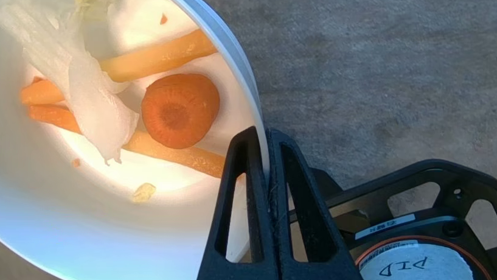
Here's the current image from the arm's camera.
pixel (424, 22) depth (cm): 71
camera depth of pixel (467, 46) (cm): 71
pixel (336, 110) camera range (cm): 79
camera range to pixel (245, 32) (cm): 77
